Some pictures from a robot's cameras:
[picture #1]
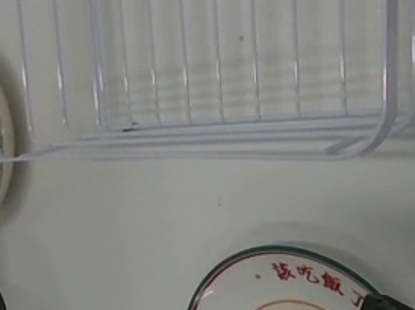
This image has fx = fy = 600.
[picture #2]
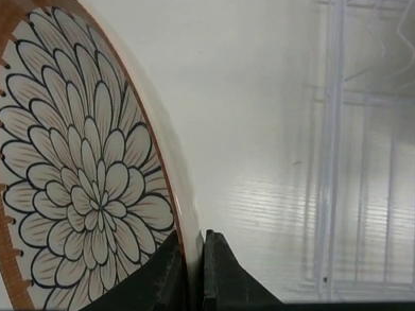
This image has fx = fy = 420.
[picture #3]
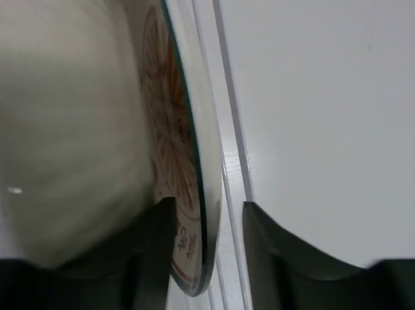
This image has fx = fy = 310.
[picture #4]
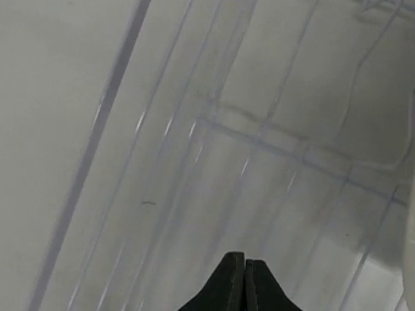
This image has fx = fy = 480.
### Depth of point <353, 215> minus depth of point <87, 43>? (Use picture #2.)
~25.8 cm.

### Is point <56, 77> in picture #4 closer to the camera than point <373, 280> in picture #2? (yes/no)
Yes.

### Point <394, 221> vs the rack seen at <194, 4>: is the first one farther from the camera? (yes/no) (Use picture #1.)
No.

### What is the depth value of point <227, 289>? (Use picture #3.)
~30.8 cm.

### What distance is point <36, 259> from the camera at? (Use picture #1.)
~60.2 cm.

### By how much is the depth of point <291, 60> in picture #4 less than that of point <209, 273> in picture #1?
8.7 cm.

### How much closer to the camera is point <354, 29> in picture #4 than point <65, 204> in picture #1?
24.5 cm.

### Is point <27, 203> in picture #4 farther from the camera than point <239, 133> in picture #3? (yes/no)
Yes.

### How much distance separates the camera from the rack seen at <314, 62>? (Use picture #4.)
~32.1 cm.

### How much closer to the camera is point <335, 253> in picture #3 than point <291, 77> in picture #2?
10.9 cm.

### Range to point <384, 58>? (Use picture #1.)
~33.6 cm.

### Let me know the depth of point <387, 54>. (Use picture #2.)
~46.4 cm.

